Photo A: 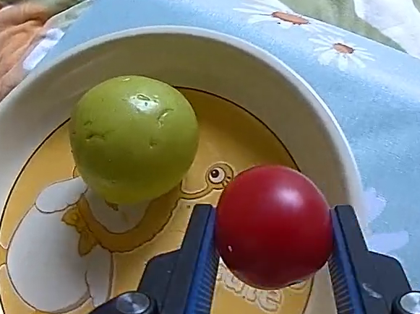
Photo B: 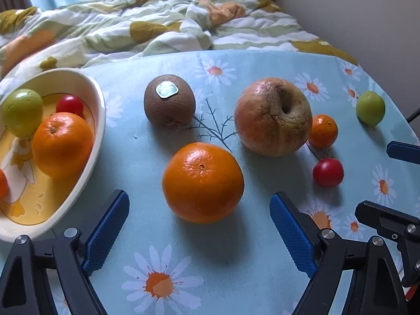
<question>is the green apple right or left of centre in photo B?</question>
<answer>right</answer>
